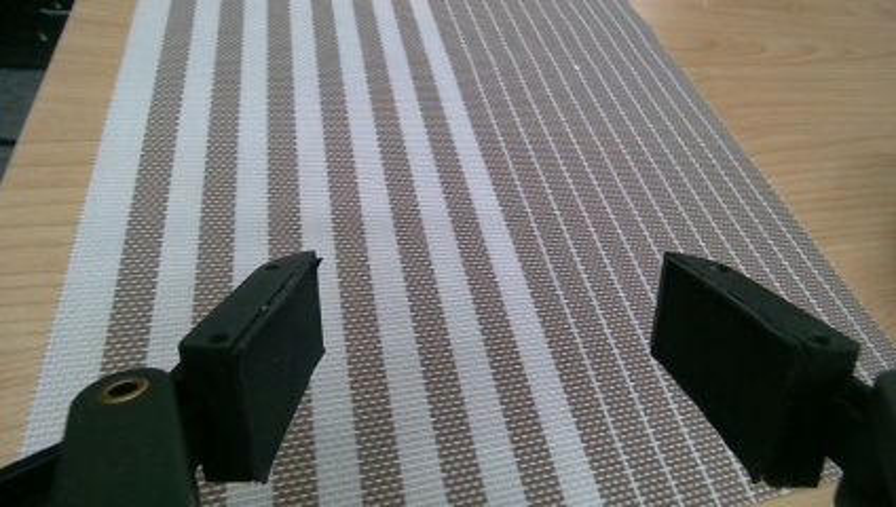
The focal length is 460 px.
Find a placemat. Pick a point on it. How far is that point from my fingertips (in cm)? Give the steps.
Where the fingertips would meet: pixel (487, 284), depth: about 11.4 cm
Placemat: pixel (474, 144), depth: about 20.8 cm
Forward = object depth - fingertip depth = 20.8 - 11.4 = 9.4 cm
Right of the fingertips: about 0.2 cm
Down from the fingertips: about -5.7 cm
Distance = sqrt(forward^2 + right^2 + down^2) = sqrt(9.4^2 + 0.2^2 + (-5.7)^2) = 11.0 cm
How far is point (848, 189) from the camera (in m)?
0.246
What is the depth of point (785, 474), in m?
0.069
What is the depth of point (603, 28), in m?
0.294
